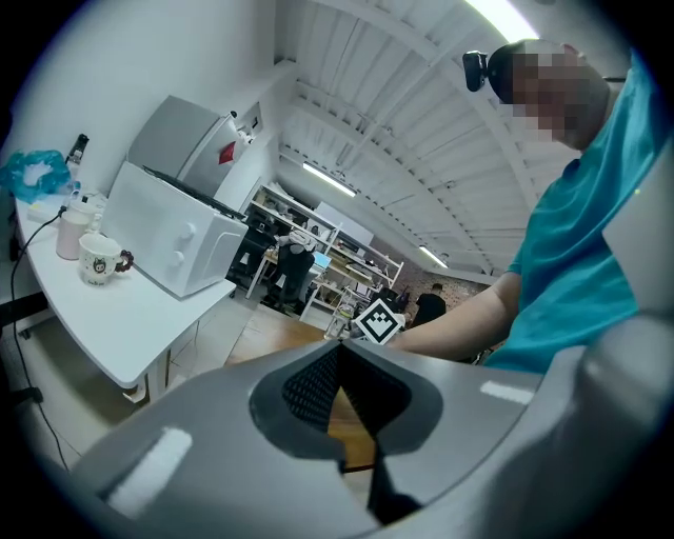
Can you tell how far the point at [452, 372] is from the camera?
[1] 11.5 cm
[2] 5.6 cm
2

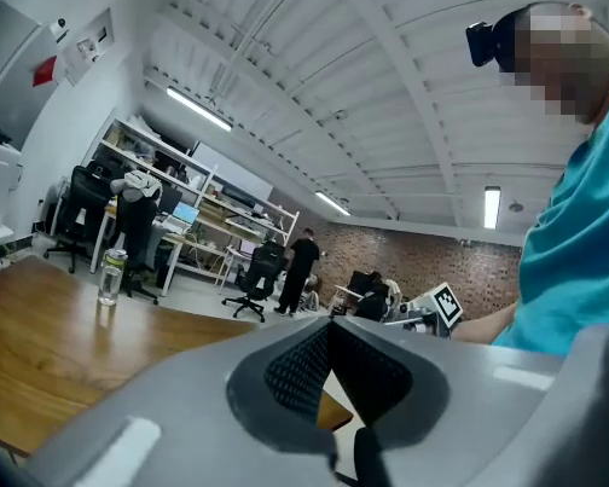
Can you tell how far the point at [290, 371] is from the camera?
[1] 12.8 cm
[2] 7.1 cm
2

